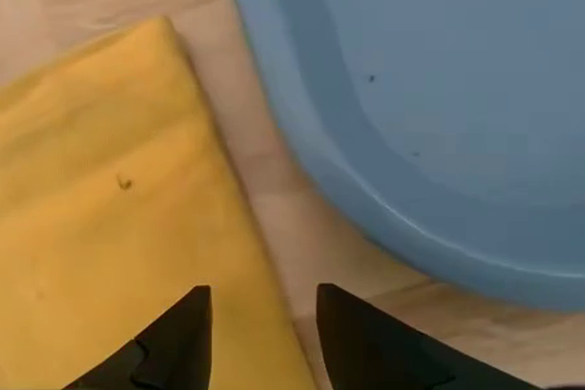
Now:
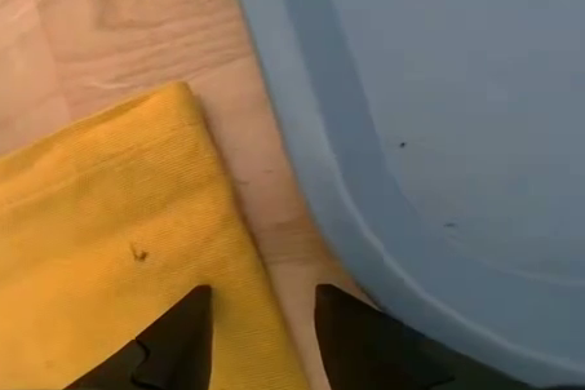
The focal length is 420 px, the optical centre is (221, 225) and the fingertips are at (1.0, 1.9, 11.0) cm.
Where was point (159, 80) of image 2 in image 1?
[142, 18]
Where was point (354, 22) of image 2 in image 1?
out of view
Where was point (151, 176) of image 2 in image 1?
[135, 108]
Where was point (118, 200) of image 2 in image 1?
[103, 133]
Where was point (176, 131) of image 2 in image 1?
[158, 63]
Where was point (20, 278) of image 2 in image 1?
[11, 212]
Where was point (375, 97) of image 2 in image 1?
[342, 32]
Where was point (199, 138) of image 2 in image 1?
[181, 71]
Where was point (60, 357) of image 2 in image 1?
[50, 288]
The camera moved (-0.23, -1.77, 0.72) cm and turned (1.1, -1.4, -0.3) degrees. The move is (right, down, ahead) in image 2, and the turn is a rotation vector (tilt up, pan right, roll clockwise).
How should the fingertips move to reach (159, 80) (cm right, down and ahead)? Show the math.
Same point in image 1: (142, 18)
Lens distortion: small
Without the rotation = (142, 18) rotated by (-1.1, 1.4, 0.3) degrees = (154, 28)
Parallax in y = 28 - 80 = -52 px
Pixels from centre = 28 - 225 = -197 px
Depth = (focal length * move down - pixels from centre * move ahead) / parallax = (420 * (-1.77) - (-197) * 0.72) / (-52) = (-743.4 - (-141.84)) / (-52) = -601.56 / (-52) = 11.6 cm
Right of the camera = (x - centre x) * depth / focal length = (159 - 221) * 11.6 / 420 = -1.7 cm
Down from the camera = (y - centre y) * depth / focal length = (80 - 225) * 11.6 / 420 = -4.0 cm
Offset = (right, down, depth) - fingertips = (-1.7, -4.0, 11.6) - (1.0, 1.9, 11.0) = (-2.7, -5.9, 0.6) cm
Between the fingers? no
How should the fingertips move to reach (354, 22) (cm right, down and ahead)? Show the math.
Same point in image 1: out of view, so can't triangulate
Estimated depth ≈ 9.5 cm
Right of the camera = (x - centre x) * depth / focal length = (354 - 221) * 9.5 / 420 = 3.0 cm
Down from the camera = (y - centre y) * depth / focal length = (22 - 225) * 9.5 / 420 = -4.6 cm
Offset = (right, down, depth) - fingertips = (3.0, -4.6, 9.5) - (1.0, 1.9, 11.0) = (2.0, -6.5, -1.5) cm
Between the fingers? no
